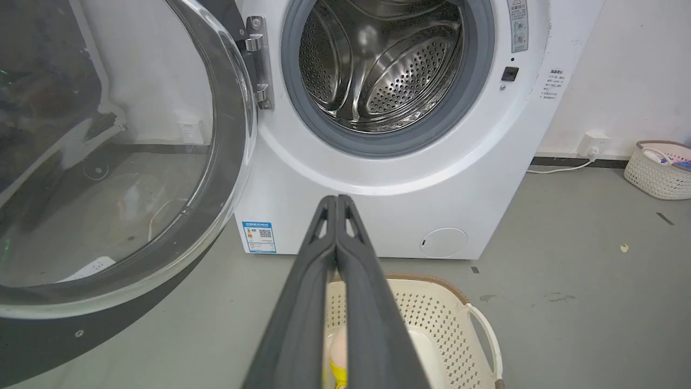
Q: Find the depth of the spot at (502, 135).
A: 46.9 centimetres
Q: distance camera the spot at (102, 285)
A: 21.2 centimetres
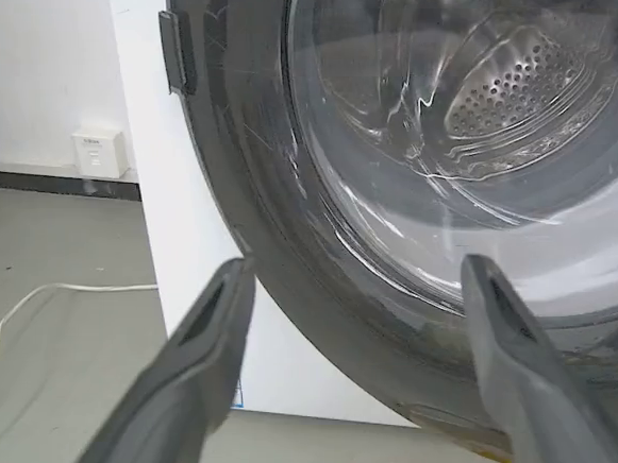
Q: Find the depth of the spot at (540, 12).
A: 40.4 centimetres
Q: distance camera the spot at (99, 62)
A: 104.3 centimetres
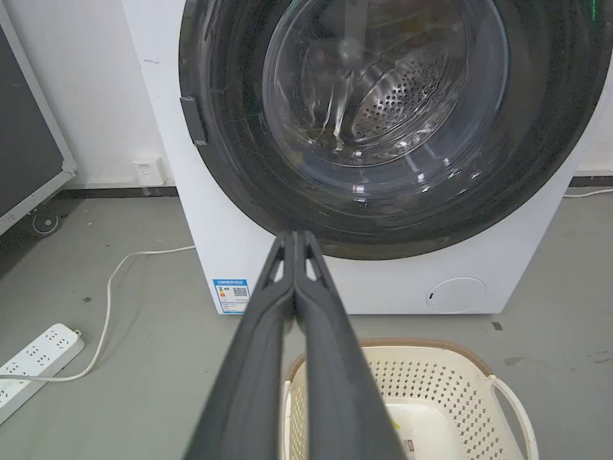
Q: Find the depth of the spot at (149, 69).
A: 38.0 centimetres
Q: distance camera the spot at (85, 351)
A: 66.9 centimetres
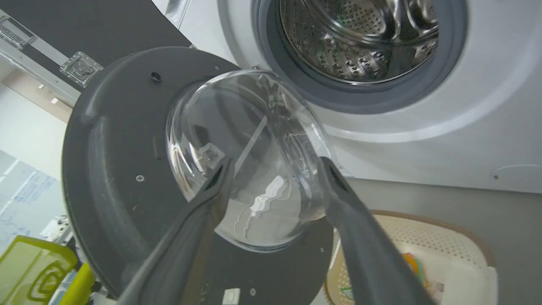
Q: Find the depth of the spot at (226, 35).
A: 43.6 centimetres
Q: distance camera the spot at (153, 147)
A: 23.1 centimetres
